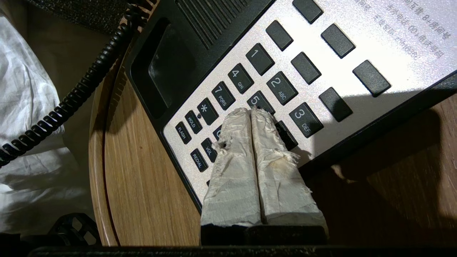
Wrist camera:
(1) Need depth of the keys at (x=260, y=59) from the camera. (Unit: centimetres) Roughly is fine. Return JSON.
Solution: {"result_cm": 12}
